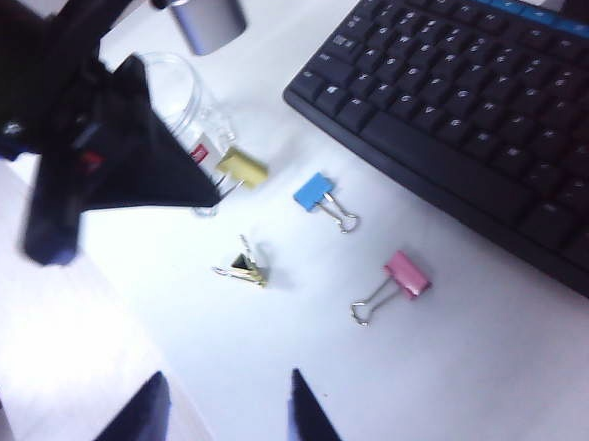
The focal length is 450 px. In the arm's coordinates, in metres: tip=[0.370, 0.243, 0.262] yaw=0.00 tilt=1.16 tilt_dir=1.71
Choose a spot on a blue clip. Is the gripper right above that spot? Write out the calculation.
Blue clip: at (311, 195)
Spot straight below the gripper: below the picture
Gap right in the picture ≈ -0.018 m
Gap up in the picture ≈ 0.156 m
Picture right, in the arm's axes = (cos(yaw), sin(yaw)) = (cos(0.00), sin(0.00)) = (1.000, 0.000)
Picture up, in the arm's axes = (-sin(yaw), cos(yaw)) = (0.000, 1.000)
Move = gap right × picture right + gap up × picture up = -0.018 × (1.000, 0.000) + 0.156 × (0.000, 1.000) = (-0.018, 0.156) m
Target = tip + move = (0.370, 0.243) + (-0.018, 0.156) = (0.352, 0.399) m
Length of the move = √((-0.018)² + 0.156²) = 0.157 m
Lined up (within 0.02 m)? 0.157 ≥ 0.02, so no
